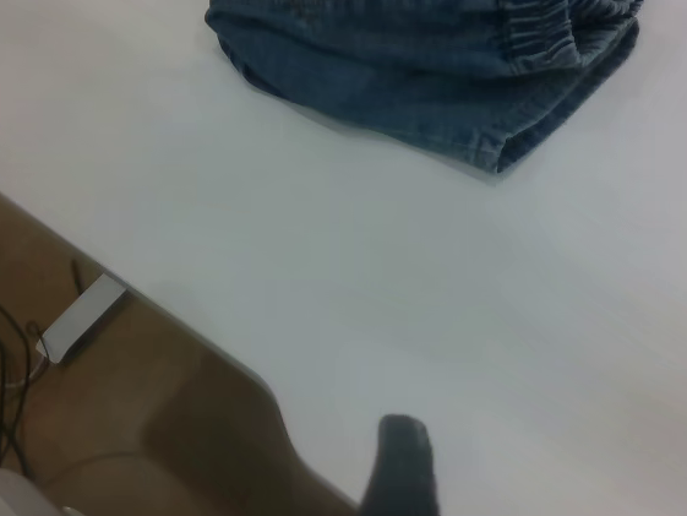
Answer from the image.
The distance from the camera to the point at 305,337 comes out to 0.455 meters.
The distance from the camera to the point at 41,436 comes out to 1.325 meters.
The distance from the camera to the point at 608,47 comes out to 0.530 meters.
